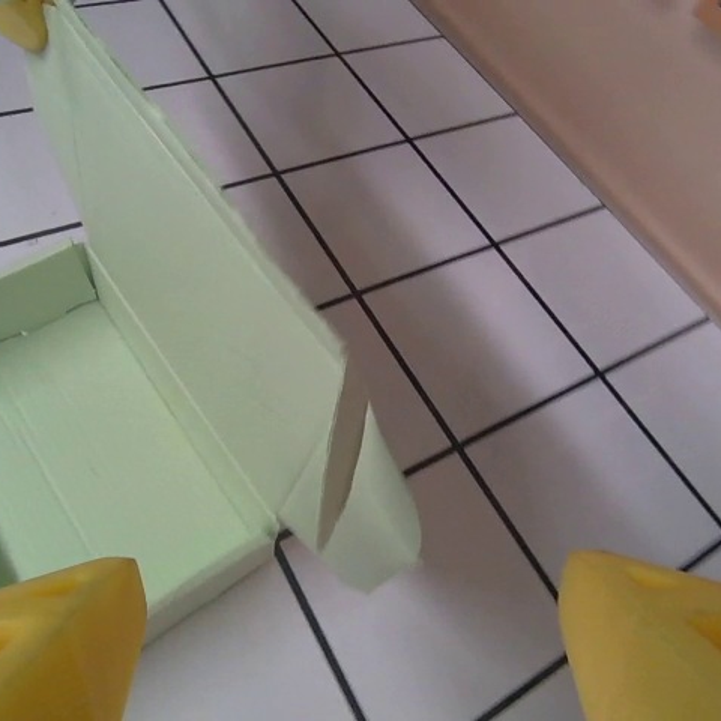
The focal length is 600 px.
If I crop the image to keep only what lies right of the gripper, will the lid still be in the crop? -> no
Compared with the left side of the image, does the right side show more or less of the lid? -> less
